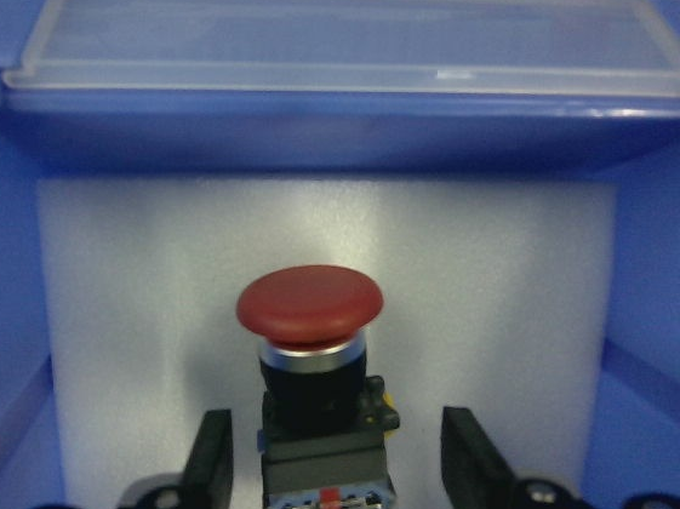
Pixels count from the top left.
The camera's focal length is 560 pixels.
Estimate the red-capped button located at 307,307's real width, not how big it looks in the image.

3.8 cm

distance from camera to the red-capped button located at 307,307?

14.4 cm

